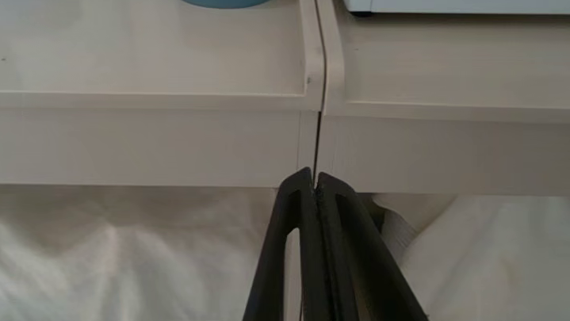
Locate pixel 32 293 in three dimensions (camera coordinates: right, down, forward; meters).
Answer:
(-0.356, 0.187, 0.704)

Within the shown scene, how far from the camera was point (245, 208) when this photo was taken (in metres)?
0.740

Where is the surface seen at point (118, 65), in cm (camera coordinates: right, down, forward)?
(-14.7, -8.3, 46.1)

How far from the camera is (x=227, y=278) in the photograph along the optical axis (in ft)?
2.365

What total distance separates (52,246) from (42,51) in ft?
1.020

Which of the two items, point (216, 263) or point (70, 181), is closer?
point (70, 181)

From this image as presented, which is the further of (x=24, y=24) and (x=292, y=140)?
(x=24, y=24)

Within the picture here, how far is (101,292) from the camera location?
69.2 centimetres

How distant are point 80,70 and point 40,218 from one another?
0.334 m

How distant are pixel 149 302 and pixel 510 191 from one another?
48.4 cm

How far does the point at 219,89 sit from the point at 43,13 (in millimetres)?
248

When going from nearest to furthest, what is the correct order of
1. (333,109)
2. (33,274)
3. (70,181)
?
(333,109), (70,181), (33,274)

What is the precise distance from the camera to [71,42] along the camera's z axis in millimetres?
497

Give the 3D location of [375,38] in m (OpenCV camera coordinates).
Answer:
(0.088, -0.118, 0.522)

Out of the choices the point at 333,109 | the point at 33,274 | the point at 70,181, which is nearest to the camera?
the point at 333,109

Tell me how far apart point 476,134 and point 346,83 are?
0.120 metres

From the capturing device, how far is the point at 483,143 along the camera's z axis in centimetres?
45.8

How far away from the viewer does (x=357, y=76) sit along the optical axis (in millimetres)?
462

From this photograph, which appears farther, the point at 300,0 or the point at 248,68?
the point at 300,0

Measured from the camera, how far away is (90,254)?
0.682 m

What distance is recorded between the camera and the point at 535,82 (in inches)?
18.41

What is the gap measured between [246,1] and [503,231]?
1.409 ft

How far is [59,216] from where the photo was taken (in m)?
0.702
